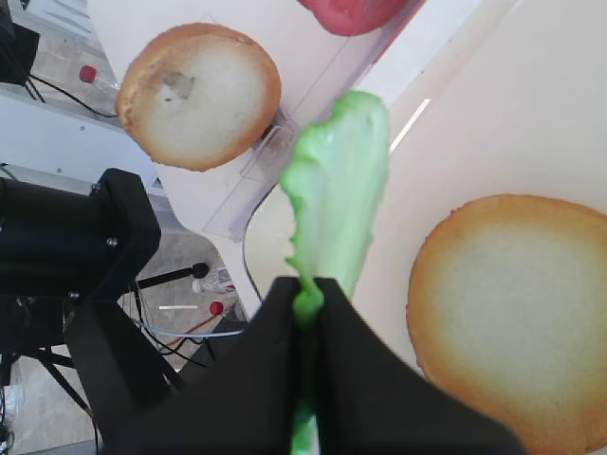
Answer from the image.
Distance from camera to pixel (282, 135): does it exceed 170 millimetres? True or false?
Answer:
True.
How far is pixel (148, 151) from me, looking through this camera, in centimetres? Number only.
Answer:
28.2
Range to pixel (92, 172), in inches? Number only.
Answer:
38.1
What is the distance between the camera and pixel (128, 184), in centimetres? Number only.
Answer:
44.3
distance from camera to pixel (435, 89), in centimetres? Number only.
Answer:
24.6
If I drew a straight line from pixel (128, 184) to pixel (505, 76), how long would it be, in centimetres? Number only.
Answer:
34.6
